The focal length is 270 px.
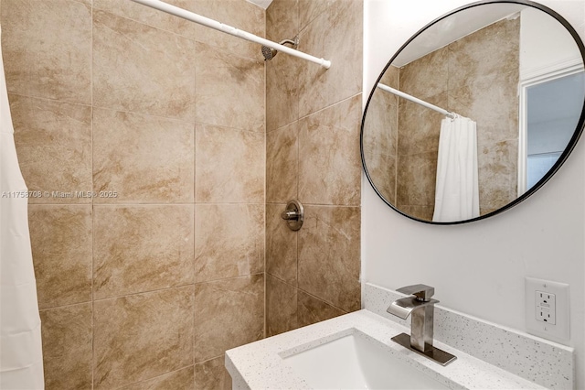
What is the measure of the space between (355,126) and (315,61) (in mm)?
333

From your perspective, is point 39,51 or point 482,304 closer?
point 482,304

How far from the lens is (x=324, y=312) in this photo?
1.19 meters

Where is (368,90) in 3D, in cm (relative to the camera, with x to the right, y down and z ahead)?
(29, -39, 102)

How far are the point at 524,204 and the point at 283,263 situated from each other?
1069 millimetres

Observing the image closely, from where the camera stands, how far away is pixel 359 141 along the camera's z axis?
1.03 metres

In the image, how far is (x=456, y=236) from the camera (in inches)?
30.0

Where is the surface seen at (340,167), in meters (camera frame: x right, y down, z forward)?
(0.20, -0.11, 1.12)

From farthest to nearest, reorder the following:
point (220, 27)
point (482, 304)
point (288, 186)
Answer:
point (288, 186) > point (220, 27) > point (482, 304)

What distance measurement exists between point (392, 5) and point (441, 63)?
0.32 m

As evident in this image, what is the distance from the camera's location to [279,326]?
1493 millimetres

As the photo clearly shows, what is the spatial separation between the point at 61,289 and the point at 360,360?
1.20 meters

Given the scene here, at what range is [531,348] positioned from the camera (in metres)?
0.61

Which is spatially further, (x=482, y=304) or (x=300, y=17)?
(x=300, y=17)

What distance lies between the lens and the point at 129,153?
1.25 metres

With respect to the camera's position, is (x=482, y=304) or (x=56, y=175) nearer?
(x=482, y=304)

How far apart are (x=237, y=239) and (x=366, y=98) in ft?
3.27

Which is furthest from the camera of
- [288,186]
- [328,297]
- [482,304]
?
[288,186]

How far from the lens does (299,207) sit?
1.33 m

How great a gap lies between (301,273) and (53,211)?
109cm

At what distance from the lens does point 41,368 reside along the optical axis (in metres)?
0.81

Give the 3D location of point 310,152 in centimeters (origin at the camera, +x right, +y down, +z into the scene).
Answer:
(8, -20, 127)

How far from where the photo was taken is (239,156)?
1542 mm
